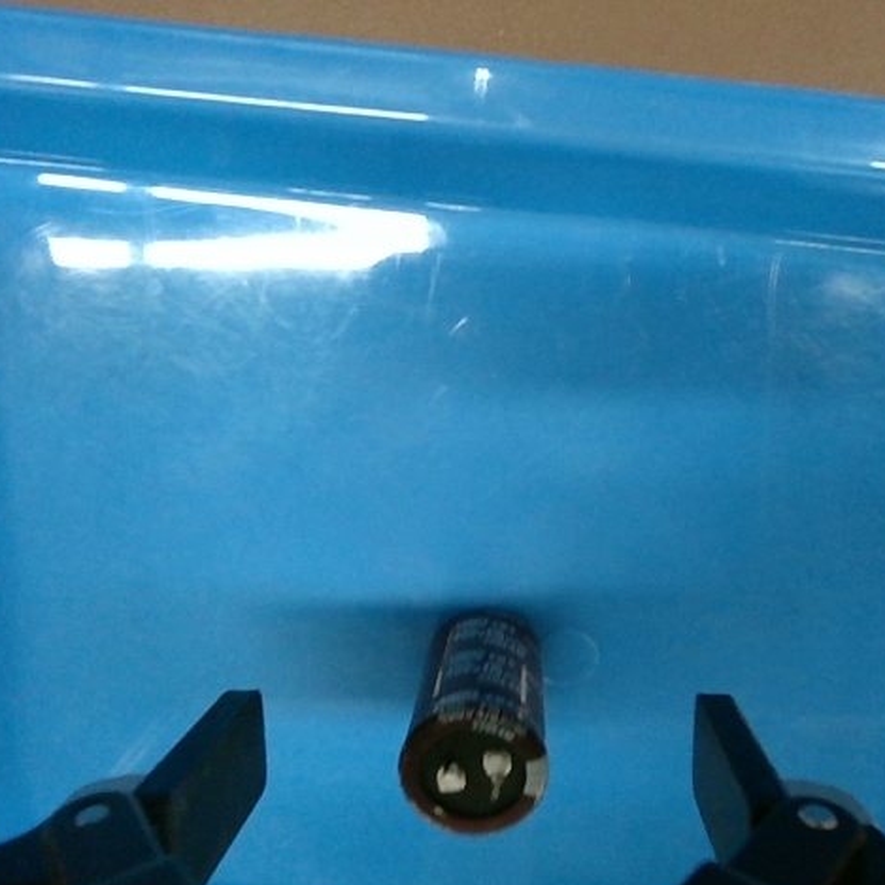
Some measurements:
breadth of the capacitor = 0.026 meters.
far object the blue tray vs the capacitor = The blue tray.
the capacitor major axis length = 0.052 meters.
